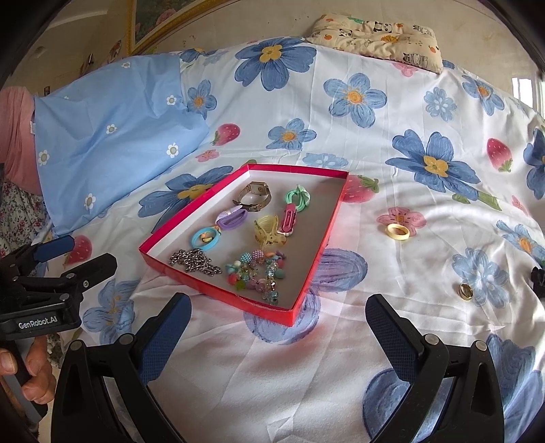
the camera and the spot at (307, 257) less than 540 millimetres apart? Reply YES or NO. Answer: YES
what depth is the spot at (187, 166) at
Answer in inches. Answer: 22.5 inches.
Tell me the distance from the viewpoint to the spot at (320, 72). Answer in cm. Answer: The depth is 46.4 centimetres.
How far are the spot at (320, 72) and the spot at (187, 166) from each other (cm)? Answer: I'd say 48.7 centimetres.
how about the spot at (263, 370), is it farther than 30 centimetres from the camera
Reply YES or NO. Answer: NO
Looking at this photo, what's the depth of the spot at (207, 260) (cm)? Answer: Depth: 24.1 centimetres.
